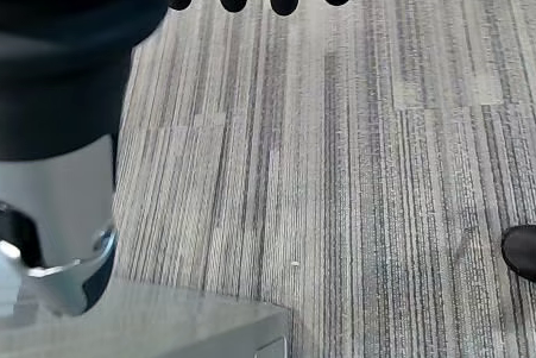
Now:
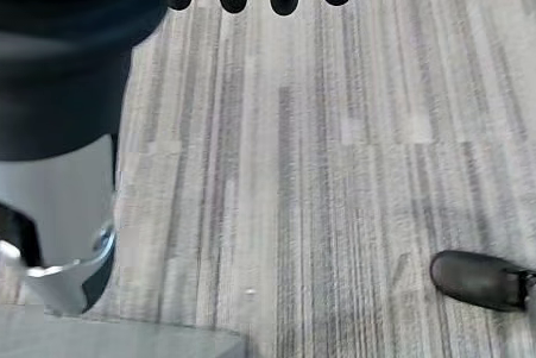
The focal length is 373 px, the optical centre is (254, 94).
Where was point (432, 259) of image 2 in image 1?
[503, 235]
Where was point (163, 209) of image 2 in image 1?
[208, 180]
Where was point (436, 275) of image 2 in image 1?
[509, 252]
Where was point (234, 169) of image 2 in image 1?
[278, 139]
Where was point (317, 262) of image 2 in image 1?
[368, 234]
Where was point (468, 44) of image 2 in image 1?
out of view
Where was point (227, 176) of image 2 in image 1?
[271, 146]
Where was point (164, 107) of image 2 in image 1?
[208, 81]
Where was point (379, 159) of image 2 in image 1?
[438, 124]
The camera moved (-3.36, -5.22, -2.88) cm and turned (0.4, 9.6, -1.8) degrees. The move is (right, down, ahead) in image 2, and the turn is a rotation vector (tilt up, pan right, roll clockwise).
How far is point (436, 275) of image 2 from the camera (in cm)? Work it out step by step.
In image 1: (509, 252)
Lens distortion: small
With the camera's turn undone = (509, 252) rotated by (-0.4, -9.6, 1.8) degrees = (422, 247)
Disparity in y = 247 - 275 = -28 px
Pixels from centre = 247 - 94 = 153 px
Depth = (focal length * move down - pixels from centre * move ahead) / disparity = (373 * (-5.22) - 153 * (-2.88)) / (-28) = (-1947.06 - (-440.64)) / (-28) = -1506.42 / (-28) = 53.8 cm
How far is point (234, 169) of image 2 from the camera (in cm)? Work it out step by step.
In image 1: (278, 139)
Lens distortion: small
With the camera's turn undone = (278, 139) rotated by (-0.4, -9.6, 1.8) degrees = (214, 142)
Disparity in y = 142 - 169 = -27 px
Pixels from centre = 142 - 94 = 48 px
Depth = (focal length * move down - pixels from centre * move ahead) / disparity = (373 * (-5.22) - 48 * (-2.88)) / (-27) = (-1947.06 - (-138.24)) / (-27) = -1808.82 / (-27) = 67.0 cm
